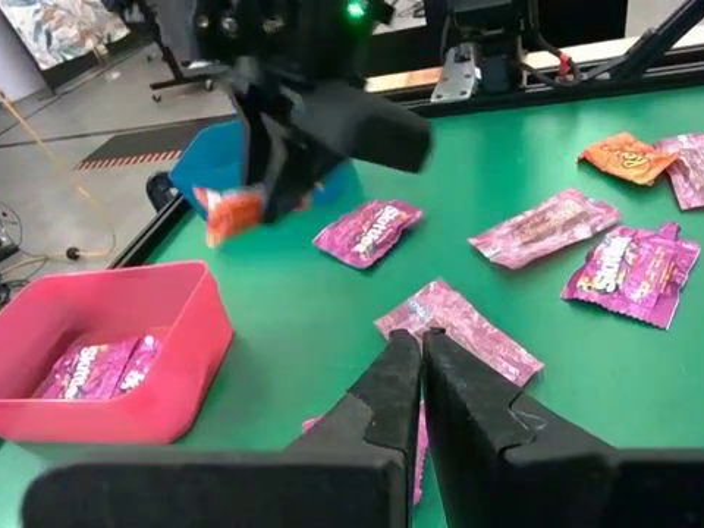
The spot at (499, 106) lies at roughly 56.3 cm from the camera.
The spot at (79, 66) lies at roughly 542.0 cm from the camera.
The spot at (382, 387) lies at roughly 7.6 cm from the camera.
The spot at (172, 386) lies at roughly 31.5 cm from the camera.
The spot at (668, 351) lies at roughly 27.5 cm from the camera.
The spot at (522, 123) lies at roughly 52.7 cm from the camera.
